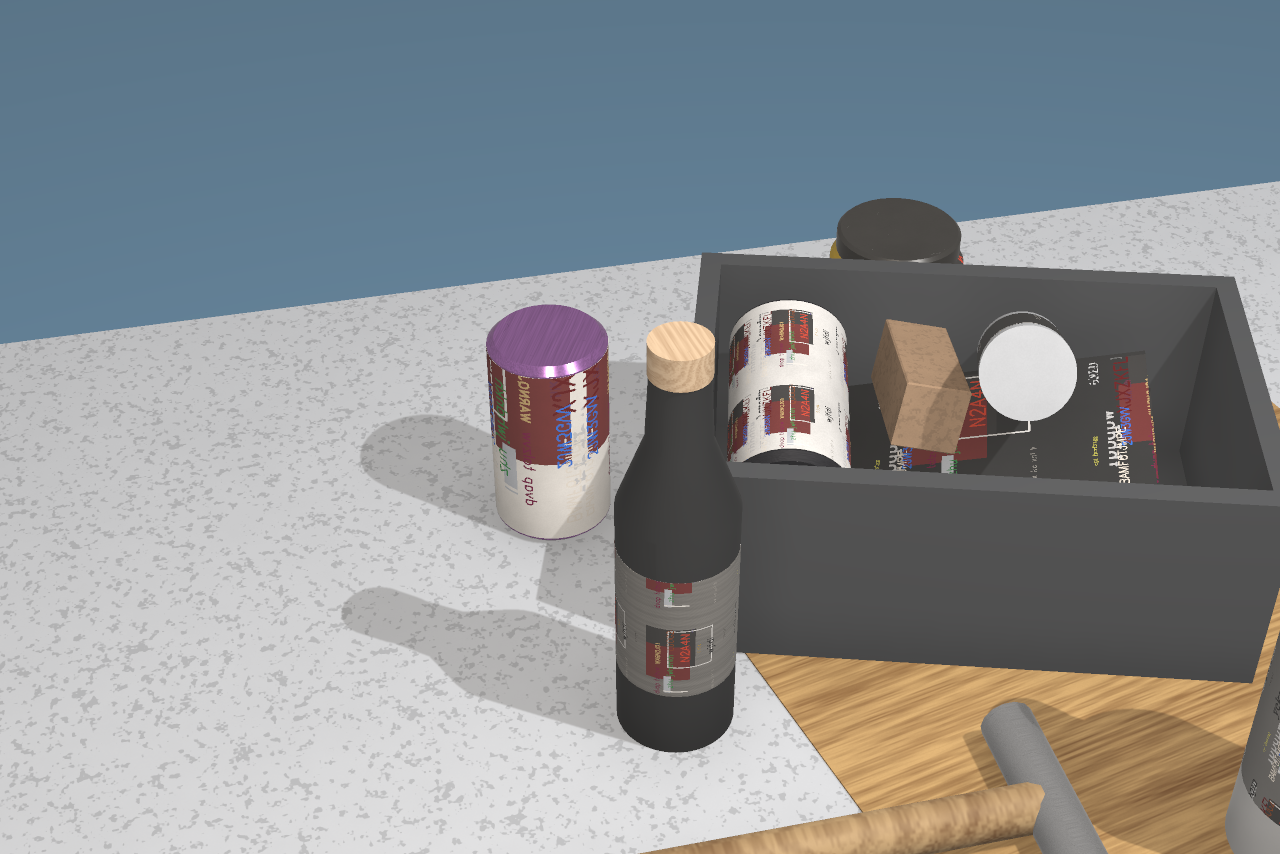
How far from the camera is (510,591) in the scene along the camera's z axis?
3.367ft

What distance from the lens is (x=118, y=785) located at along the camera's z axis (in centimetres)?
91.7

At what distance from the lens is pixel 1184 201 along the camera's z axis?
4.420ft

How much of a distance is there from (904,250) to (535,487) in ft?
0.844

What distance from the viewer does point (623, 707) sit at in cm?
93.6

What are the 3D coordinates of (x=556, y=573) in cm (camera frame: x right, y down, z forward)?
(-4.6, 8.1, 103.8)

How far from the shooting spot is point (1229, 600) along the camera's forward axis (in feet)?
3.070

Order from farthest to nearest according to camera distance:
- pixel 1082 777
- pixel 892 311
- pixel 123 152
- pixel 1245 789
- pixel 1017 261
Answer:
pixel 123 152 > pixel 1017 261 > pixel 892 311 > pixel 1082 777 > pixel 1245 789

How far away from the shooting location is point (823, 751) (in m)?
0.933

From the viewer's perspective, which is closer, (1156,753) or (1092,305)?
(1156,753)

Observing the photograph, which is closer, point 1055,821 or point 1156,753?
point 1055,821

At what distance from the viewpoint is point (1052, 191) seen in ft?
9.726

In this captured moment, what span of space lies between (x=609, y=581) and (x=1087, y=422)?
274mm

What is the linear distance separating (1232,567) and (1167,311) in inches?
7.48

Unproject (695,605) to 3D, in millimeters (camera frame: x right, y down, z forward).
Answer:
(26, 83, 873)

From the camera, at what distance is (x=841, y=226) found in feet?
3.632

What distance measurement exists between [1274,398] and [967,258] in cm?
23.2
